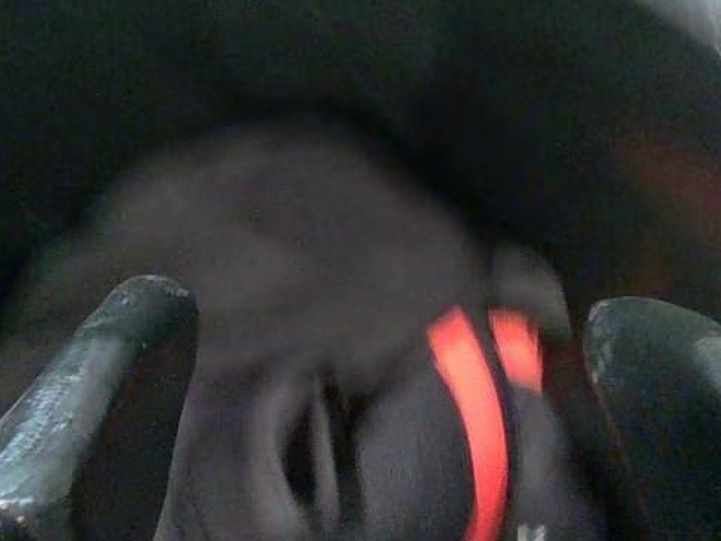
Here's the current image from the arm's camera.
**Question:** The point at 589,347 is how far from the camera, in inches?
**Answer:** 3.9 inches

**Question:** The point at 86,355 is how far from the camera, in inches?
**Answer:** 2.7 inches

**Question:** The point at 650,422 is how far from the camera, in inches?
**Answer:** 3.3 inches

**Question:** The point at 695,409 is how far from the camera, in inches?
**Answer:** 2.9 inches

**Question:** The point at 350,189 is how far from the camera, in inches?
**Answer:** 9.5 inches

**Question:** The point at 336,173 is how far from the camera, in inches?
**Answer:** 9.6 inches

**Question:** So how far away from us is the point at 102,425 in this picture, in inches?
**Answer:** 2.5 inches

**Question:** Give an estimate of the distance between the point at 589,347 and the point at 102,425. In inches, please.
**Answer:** 2.9 inches

